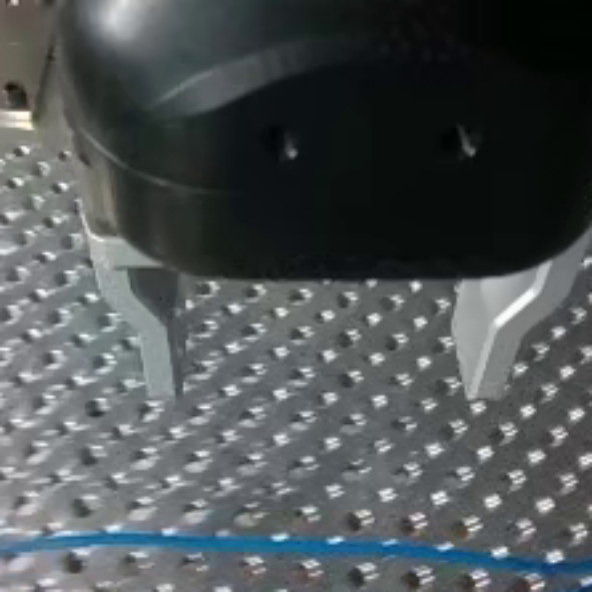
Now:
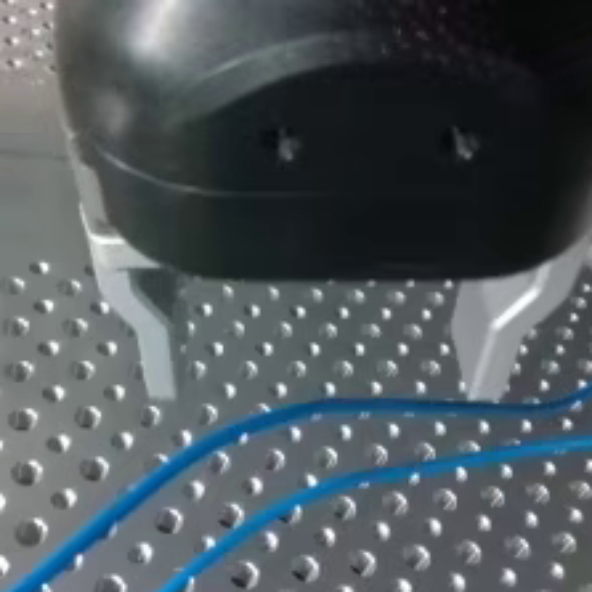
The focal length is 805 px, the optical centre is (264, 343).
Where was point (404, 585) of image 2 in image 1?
out of view
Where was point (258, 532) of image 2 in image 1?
out of view
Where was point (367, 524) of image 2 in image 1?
out of view
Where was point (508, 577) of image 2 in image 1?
out of view
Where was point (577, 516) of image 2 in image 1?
out of view
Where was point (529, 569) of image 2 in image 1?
out of view
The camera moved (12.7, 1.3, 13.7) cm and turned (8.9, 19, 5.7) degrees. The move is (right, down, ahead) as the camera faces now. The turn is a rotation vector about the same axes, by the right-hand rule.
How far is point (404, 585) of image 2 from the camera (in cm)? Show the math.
In image 1: out of view, so can't triangulate
Estimated depth ~ 25.8 cm
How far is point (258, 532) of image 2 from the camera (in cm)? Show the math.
In image 1: out of view, so can't triangulate
Estimated depth ~ 25.4 cm
